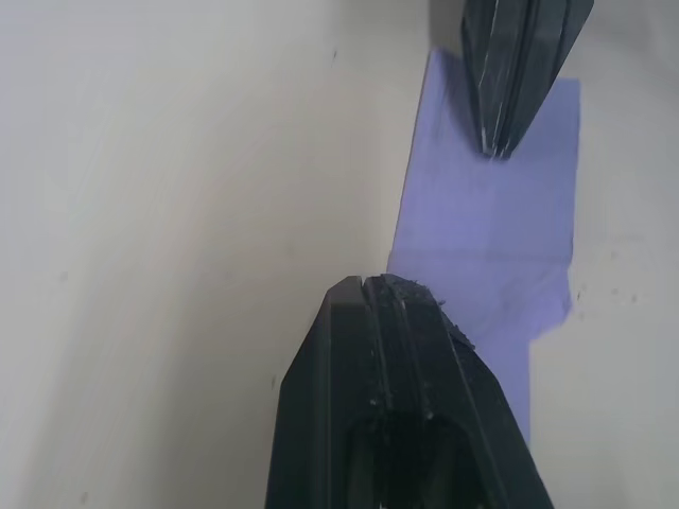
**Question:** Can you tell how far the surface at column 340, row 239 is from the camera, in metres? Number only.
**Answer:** 0.112

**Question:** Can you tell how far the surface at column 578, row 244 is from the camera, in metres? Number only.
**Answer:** 0.114

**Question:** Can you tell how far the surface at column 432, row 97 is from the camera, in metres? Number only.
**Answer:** 0.124

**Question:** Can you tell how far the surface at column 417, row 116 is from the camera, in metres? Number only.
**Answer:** 0.123

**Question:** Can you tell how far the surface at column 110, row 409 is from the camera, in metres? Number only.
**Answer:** 0.100

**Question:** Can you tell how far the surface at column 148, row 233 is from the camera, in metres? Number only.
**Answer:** 0.114

